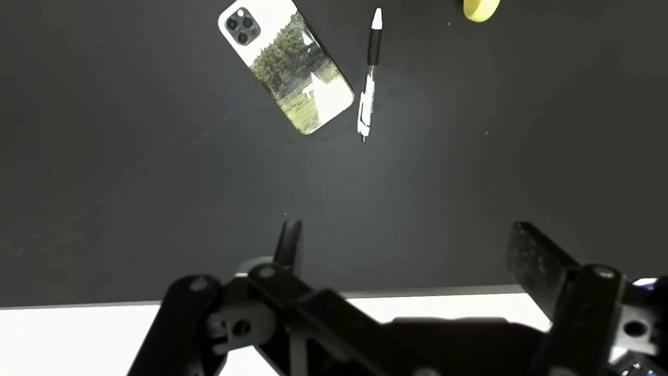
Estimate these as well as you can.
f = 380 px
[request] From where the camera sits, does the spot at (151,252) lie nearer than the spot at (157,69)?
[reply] No.
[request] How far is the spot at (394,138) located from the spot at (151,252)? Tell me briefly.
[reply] Straight line: 0.346 m.
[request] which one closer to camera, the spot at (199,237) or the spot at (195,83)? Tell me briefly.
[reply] The spot at (195,83), I think.
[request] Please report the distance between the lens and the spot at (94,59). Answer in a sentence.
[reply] I'd estimate 0.399 m.
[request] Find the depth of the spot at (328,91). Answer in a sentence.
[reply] Its depth is about 0.411 m.
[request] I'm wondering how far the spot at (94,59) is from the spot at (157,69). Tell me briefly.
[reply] 0.063 m
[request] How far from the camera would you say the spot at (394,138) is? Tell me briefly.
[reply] Around 0.442 m.
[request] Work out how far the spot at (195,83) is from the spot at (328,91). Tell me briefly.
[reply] roughly 0.143 m
